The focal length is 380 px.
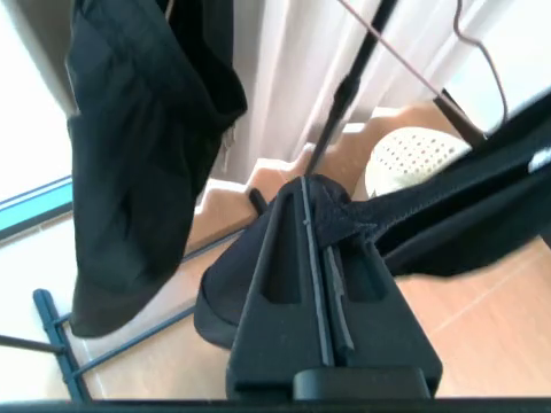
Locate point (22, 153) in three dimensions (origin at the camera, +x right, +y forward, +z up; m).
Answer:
(-0.707, 1.046, 0.150)

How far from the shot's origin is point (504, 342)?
1283 millimetres

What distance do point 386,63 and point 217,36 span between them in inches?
33.98

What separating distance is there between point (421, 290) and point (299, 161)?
0.65 m

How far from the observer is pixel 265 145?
120.7 cm

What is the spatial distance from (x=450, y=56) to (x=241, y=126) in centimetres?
82.1

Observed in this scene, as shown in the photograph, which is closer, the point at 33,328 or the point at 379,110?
the point at 33,328

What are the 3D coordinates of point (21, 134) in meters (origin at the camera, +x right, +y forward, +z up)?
(-0.668, 0.984, 0.189)

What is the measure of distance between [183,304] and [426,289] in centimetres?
84.6

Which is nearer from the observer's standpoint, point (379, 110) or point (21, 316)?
point (21, 316)

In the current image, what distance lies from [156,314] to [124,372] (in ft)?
0.58

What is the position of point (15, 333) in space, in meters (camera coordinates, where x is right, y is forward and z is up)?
(-0.751, 1.083, -0.367)

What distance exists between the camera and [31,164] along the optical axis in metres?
1.10

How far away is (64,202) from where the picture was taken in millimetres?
1222

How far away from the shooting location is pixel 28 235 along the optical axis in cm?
121.1

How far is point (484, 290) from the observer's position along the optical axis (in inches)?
53.34

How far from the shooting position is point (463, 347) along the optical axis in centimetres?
126.0

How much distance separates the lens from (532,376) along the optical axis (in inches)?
48.87

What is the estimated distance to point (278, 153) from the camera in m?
1.30

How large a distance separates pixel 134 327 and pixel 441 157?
1.15m

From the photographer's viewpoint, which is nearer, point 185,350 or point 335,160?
point 185,350
